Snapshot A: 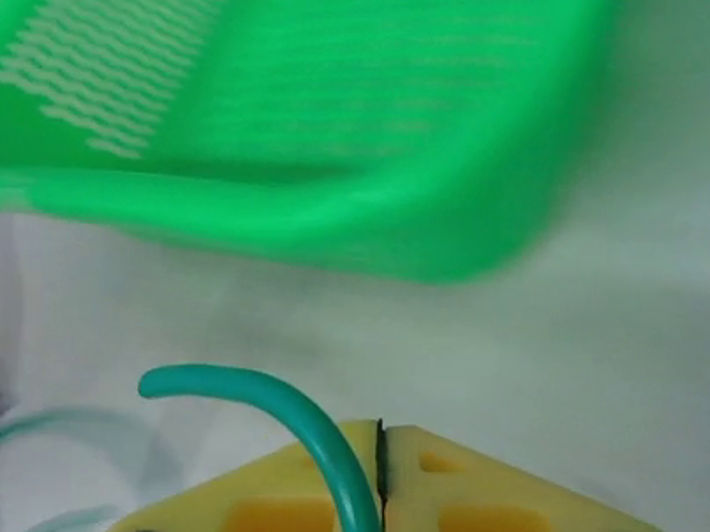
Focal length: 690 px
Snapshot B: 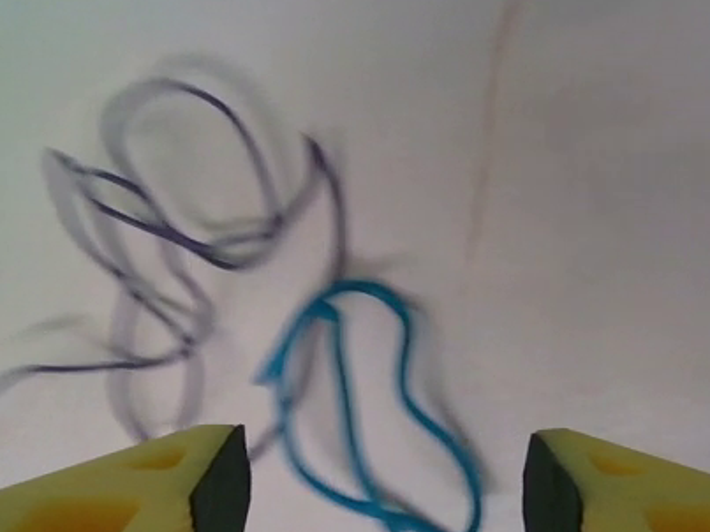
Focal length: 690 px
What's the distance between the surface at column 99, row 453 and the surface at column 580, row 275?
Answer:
0.14m.
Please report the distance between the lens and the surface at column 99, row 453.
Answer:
0.20m.
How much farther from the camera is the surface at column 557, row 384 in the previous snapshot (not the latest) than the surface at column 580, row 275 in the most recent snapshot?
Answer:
0.06m.
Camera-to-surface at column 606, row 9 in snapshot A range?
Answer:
0.14m.
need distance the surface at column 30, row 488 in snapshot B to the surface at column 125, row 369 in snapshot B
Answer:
0.12m.
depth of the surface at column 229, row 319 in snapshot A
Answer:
0.27m.
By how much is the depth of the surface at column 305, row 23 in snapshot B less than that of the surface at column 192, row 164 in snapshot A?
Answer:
0.16m.
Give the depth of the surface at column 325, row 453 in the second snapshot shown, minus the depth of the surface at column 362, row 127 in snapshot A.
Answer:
-0.12m.
